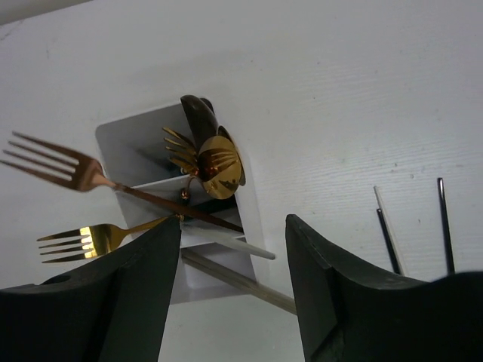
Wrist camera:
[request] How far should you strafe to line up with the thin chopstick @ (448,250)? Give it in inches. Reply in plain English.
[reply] The left-right offset of the thin chopstick @ (448,250) with respect to the end effector is 7.7in to the right.
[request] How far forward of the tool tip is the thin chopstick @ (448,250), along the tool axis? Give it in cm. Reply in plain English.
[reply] For the fingertips to be even with the thin chopstick @ (448,250), the arm must advance 4.6cm.
